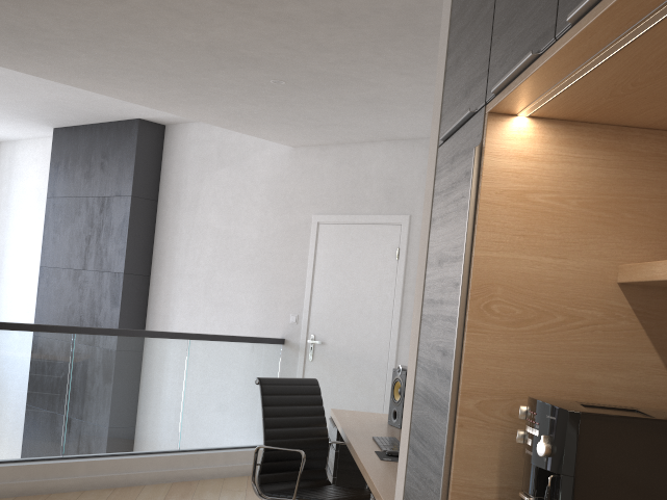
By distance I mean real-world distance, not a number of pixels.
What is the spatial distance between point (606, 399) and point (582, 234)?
0.38m

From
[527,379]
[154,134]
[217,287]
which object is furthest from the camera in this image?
[154,134]

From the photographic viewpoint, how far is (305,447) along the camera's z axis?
487 cm

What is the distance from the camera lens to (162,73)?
18.3 feet

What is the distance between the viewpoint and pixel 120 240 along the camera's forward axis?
28.6 feet

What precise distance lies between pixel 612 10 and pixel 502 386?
38.3 inches

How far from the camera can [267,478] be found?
15.3ft

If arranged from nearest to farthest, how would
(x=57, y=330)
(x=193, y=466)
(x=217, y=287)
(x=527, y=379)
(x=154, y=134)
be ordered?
(x=527, y=379) < (x=57, y=330) < (x=193, y=466) < (x=217, y=287) < (x=154, y=134)

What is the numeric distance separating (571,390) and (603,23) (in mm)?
952

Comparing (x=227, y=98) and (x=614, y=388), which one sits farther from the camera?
(x=227, y=98)

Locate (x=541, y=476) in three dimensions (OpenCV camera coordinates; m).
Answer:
(0.42, 0.46, 1.87)

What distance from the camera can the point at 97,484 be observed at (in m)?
6.13

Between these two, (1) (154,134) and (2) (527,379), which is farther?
(1) (154,134)

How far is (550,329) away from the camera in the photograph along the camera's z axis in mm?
2148

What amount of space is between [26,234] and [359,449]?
7286mm

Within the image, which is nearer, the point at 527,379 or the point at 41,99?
the point at 527,379

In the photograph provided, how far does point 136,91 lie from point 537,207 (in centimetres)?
448

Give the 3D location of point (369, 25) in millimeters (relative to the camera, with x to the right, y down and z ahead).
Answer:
(164, -1029, 4310)

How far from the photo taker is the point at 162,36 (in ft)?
15.7

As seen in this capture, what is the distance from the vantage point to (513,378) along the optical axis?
2.14 metres

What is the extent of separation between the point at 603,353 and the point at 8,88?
6880 mm

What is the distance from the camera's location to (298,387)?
4.94 metres

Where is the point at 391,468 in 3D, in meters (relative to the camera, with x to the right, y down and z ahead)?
(0.24, 0.91, 3.83)
